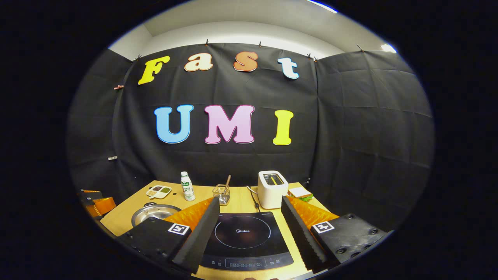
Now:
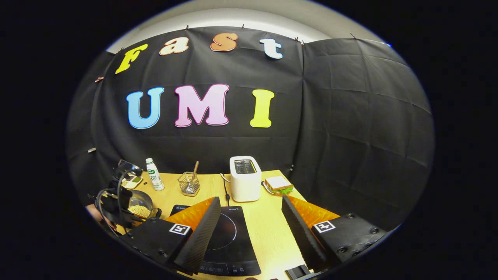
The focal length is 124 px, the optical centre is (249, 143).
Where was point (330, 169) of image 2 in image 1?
[344, 180]
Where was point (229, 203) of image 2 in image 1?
[260, 210]
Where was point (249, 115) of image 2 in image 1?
[272, 134]
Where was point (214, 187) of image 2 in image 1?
[242, 197]
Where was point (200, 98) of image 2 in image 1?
[229, 118]
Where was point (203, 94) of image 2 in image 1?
[231, 114]
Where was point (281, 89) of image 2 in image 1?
[299, 109]
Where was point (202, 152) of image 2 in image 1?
[230, 167]
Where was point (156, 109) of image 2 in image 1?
[186, 126]
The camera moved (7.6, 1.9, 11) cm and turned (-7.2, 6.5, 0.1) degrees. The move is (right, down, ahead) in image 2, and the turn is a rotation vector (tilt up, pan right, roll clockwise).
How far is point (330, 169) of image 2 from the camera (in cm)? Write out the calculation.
In image 1: (344, 180)
Lens distortion: too large to triangulate
Depth ≈ 77.8 cm
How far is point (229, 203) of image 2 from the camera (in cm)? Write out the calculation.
In image 1: (260, 210)
Lens distortion: too large to triangulate
Depth ≈ 49.0 cm
